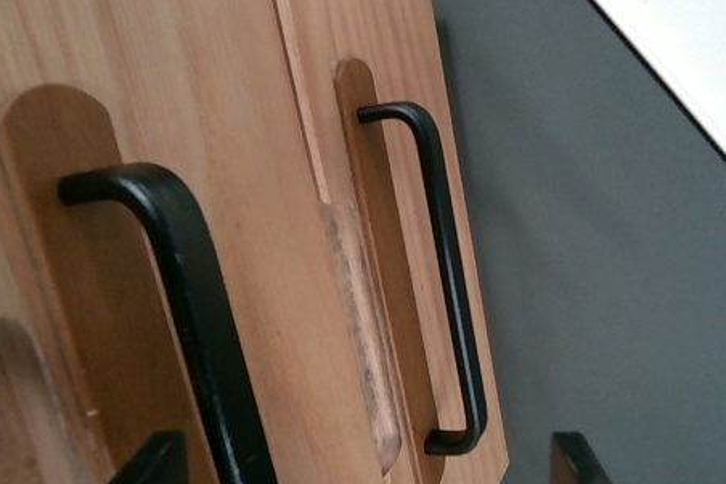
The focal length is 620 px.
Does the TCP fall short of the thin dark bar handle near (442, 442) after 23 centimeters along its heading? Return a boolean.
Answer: False
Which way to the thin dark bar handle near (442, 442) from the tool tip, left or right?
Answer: Easy: right.
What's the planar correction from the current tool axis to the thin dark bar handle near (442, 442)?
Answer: You'd move 2.9 centimeters to the right and 6.8 centimeters down.
